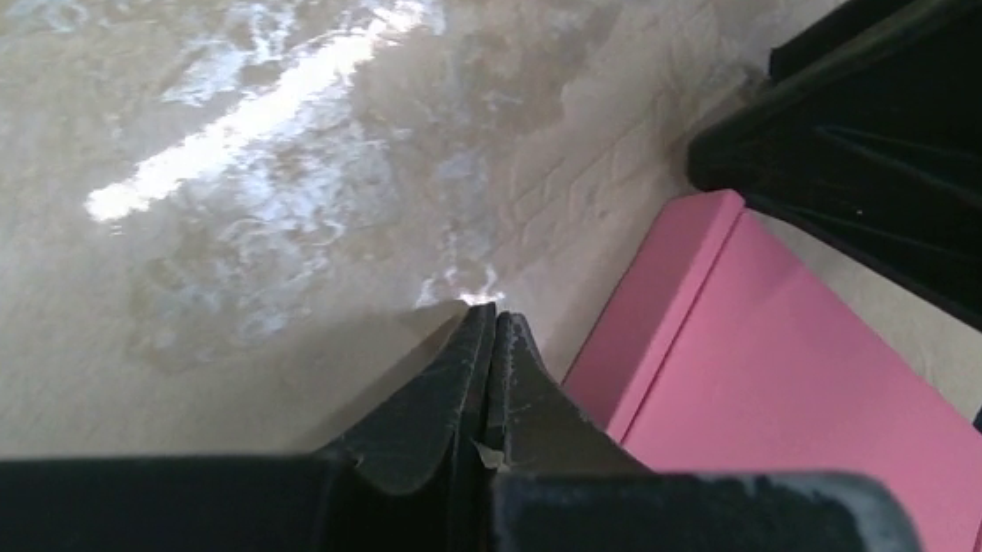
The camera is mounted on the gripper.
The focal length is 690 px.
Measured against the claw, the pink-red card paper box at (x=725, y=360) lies right.
